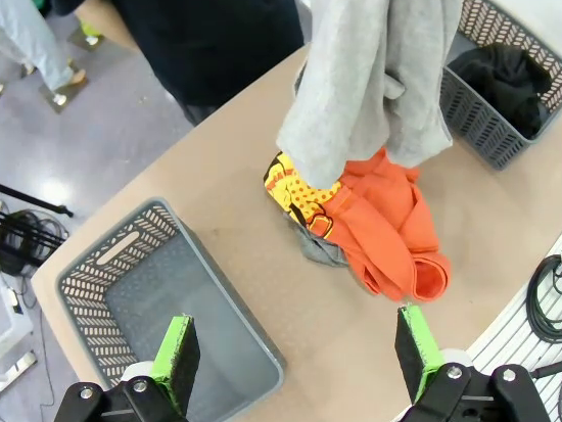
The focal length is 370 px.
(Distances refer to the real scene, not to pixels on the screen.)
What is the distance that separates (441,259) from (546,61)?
0.419 metres

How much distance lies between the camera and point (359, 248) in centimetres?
51.2

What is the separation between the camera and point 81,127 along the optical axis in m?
1.830

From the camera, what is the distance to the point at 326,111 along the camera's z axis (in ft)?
0.964

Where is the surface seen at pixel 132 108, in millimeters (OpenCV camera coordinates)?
(-786, -538, 1805)

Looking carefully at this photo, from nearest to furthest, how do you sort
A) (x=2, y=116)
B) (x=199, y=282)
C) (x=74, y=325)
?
(x=74, y=325)
(x=199, y=282)
(x=2, y=116)

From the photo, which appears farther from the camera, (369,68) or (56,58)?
(56,58)

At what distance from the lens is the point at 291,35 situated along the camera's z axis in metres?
0.757

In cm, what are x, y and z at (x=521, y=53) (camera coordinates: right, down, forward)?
(38.9, -25.3, 47.1)

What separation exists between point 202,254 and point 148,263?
167 mm

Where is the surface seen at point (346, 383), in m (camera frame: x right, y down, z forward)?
(0.097, 0.255, 0.503)

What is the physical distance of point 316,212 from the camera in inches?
20.74

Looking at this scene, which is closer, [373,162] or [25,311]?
[373,162]

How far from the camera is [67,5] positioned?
504mm

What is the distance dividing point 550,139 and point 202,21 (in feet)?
2.260

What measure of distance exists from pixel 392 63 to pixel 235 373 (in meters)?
0.470

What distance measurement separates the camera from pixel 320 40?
0.885 feet

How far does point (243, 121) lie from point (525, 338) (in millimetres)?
700

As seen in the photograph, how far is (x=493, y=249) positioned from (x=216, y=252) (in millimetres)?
449

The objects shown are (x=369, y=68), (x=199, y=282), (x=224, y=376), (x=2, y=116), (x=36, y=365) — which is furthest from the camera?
(x=2, y=116)

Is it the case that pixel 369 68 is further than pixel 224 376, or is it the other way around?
pixel 224 376

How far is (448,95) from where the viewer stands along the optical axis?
0.533 m

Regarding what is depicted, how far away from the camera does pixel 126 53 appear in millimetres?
1951
